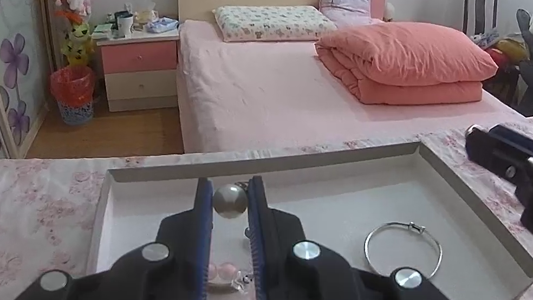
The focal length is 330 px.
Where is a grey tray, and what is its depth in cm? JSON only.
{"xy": [340, 155], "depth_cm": 31.7}
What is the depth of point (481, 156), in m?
0.14
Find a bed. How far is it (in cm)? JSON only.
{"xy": [313, 90], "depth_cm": 127.2}
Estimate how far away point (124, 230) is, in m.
0.26
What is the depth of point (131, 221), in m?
0.27
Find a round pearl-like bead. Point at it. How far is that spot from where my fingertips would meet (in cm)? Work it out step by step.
Where the fingertips would meet: at (229, 194), depth: about 13.1 cm
Round pearl-like bead: at (230, 201), depth: about 12.5 cm
Ahead = object depth - fingertip depth = 12.5 - 13.1 = -0.6 cm
Right of the fingertips: about 0.0 cm
Down from the fingertips: about 0.1 cm
Total distance = sqrt(ahead^2 + right^2 + down^2) = sqrt((-0.6)^2 + 0.0^2 + 0.1^2) = 0.6 cm
